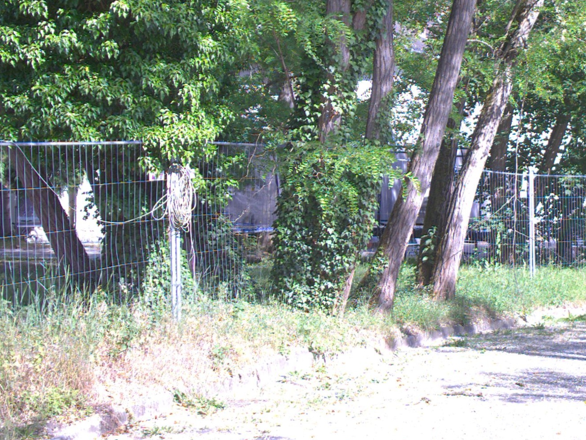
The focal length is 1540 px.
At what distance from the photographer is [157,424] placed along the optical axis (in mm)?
11368

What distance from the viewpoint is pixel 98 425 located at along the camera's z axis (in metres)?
10.8

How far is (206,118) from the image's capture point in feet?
45.3

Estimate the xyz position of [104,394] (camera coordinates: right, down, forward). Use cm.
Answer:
(-137, 126, 1118)

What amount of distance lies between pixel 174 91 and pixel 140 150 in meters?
0.64

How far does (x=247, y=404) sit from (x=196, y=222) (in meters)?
2.24

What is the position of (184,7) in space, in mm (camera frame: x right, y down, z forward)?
(-941, -1831, 13417)

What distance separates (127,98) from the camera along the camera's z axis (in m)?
13.5

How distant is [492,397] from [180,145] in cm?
356

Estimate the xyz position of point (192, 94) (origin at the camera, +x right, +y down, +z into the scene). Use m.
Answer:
(-0.88, -1.09, 13.56)

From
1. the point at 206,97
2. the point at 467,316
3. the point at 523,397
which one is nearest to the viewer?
the point at 523,397

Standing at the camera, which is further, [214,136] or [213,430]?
[214,136]

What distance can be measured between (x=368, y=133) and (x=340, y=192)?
172cm

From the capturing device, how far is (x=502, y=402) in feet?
39.3

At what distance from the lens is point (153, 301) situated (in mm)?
15174

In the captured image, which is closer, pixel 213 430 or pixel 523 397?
pixel 213 430

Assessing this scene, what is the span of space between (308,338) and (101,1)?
3799 mm

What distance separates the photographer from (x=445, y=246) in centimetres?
1934

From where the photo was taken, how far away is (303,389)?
44.7 ft

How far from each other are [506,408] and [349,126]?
4.61 meters

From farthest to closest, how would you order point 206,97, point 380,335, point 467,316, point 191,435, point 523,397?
point 467,316
point 380,335
point 206,97
point 523,397
point 191,435

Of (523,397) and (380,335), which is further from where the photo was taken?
(380,335)

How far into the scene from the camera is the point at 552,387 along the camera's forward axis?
12.8m
